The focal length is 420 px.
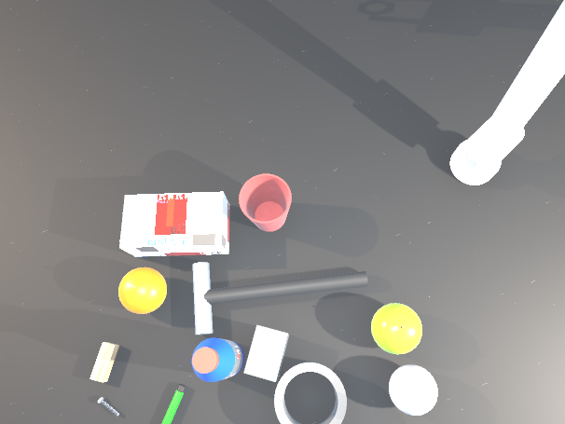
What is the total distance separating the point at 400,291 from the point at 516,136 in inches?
11.18

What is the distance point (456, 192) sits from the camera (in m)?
0.720

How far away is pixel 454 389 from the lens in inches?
24.50

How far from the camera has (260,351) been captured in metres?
0.606

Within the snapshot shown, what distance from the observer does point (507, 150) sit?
62.3 centimetres

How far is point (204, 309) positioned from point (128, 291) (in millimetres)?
116

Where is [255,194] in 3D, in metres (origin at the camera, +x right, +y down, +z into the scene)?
(-0.043, -0.028, 0.690)

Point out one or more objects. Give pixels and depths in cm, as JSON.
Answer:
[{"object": "marker", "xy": [170, 414], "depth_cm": 62.0}, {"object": "ball", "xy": [413, 389], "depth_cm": 56.4}]

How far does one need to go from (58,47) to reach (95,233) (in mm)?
410

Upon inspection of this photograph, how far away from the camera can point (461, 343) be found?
0.642m

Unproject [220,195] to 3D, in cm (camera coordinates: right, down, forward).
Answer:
(-9.7, -2.6, 66.9)

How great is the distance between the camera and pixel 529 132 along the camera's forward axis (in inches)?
29.47

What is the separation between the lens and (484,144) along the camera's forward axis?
62.1 centimetres

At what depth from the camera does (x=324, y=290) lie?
2.162ft

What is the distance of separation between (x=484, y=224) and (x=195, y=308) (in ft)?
1.605
